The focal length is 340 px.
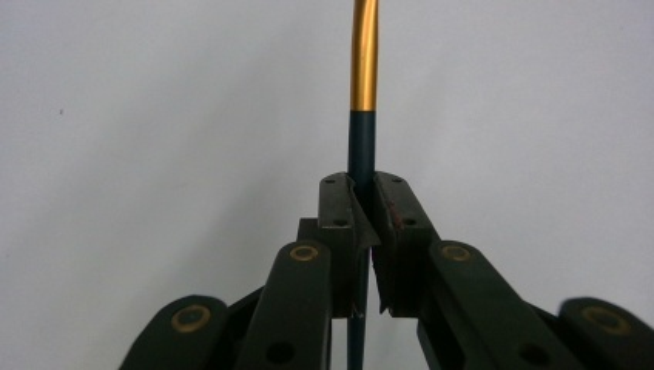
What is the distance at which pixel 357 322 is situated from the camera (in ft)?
0.331

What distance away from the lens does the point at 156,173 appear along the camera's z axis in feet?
0.529

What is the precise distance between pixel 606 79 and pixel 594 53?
0.051ft

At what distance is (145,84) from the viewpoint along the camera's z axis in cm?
16.4

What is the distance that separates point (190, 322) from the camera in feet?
0.182

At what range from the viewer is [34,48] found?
0.532 ft

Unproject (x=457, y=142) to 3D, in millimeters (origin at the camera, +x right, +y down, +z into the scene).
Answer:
(66, -22, 171)

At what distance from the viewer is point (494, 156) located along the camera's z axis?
0.172 metres

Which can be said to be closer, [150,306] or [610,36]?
[150,306]

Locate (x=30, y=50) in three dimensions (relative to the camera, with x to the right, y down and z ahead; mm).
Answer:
(-145, -66, 162)

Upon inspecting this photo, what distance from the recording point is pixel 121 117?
16.2 cm

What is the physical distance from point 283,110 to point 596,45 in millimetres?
172

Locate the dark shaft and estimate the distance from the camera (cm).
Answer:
[360, 145], 8.5 cm

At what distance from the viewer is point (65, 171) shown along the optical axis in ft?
0.520

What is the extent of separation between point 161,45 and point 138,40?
0.012 m

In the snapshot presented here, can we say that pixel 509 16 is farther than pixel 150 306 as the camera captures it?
Yes

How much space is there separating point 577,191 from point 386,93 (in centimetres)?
11.2
